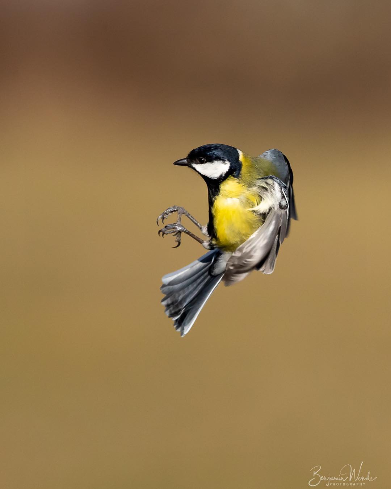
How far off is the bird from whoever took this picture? 40.2 cm
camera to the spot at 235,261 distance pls 33.6 cm
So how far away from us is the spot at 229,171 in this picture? 39.4 cm
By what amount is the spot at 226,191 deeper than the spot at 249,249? 6.1 cm
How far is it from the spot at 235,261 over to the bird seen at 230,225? 6.8 cm
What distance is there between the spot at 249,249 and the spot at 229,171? 6.5 cm
